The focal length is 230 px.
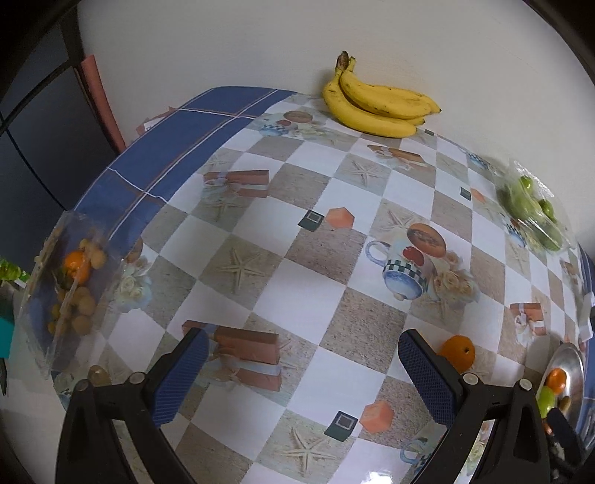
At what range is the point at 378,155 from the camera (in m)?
0.29

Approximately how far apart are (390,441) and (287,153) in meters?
0.35

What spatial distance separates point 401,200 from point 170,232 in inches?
11.09

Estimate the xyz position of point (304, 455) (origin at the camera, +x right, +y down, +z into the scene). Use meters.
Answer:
(0.003, 0.161, 0.140)

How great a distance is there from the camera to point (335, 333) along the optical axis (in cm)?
19.0

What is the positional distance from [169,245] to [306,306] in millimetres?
168

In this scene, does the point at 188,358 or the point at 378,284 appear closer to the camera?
the point at 188,358

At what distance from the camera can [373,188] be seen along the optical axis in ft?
0.86

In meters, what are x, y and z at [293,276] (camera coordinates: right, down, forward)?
(-0.007, 0.014, 0.213)

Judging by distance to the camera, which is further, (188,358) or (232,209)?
(232,209)

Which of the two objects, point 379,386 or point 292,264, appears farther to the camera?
point 292,264

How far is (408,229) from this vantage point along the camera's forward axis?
23.7 centimetres

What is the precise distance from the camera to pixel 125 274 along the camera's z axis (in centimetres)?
21.2

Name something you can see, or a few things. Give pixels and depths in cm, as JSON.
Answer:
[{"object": "loose orange", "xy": [456, 353], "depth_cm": 15.2}]

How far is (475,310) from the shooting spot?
194 mm

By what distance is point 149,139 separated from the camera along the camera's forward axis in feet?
1.13

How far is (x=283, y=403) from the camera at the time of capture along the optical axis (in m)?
0.16

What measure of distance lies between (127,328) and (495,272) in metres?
0.44
